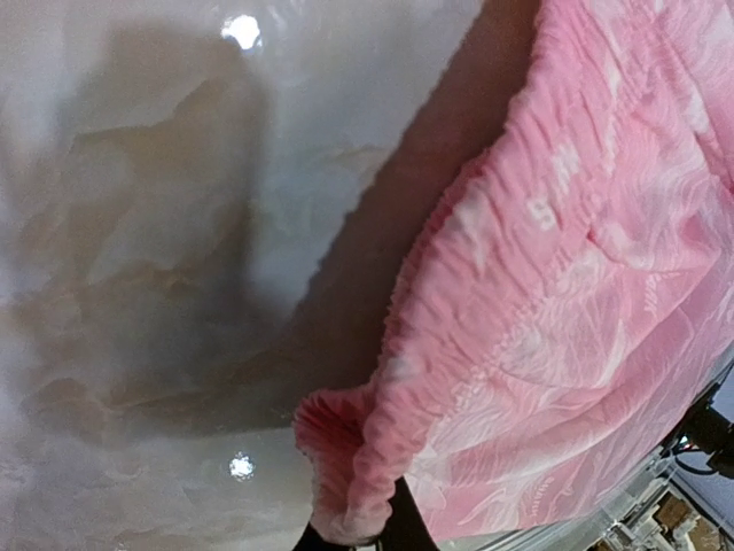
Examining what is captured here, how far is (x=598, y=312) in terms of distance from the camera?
4.48 inches

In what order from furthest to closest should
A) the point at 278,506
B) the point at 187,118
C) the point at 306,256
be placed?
the point at 278,506 > the point at 306,256 > the point at 187,118

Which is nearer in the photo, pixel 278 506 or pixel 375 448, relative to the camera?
pixel 375 448

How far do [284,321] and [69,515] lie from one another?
4.08 inches

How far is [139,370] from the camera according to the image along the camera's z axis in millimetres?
76

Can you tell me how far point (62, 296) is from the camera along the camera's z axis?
63mm

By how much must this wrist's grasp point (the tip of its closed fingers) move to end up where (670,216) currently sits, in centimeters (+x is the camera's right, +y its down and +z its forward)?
(11.6, -7.3, 2.4)

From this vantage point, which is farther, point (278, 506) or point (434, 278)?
point (278, 506)

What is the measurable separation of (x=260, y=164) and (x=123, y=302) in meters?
0.040

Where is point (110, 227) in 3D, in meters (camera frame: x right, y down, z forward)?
(-0.047, -0.008, 0.062)

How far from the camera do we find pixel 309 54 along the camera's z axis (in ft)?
0.208

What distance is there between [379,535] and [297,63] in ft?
0.300

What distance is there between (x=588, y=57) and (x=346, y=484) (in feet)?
0.346

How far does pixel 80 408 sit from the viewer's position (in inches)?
2.88

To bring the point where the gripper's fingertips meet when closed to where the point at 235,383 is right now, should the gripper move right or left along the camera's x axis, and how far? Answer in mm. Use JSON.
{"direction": "left", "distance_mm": 31}

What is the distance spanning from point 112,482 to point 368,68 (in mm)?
125

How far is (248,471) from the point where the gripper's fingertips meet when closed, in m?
0.036

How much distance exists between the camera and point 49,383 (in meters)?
0.068

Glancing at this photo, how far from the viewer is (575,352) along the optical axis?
117mm

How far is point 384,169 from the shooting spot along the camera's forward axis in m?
0.079

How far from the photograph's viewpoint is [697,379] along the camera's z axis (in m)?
0.239

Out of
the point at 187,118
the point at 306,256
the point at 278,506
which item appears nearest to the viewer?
the point at 187,118

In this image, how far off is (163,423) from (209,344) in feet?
0.090

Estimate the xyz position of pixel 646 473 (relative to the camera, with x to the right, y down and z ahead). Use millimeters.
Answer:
(454, 327, 454)

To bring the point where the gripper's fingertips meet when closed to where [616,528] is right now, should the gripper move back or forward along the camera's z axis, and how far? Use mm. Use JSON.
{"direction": "forward", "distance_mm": 648}

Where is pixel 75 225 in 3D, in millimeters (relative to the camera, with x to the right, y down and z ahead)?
(-54, -8, 59)

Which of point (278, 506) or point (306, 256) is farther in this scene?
point (278, 506)
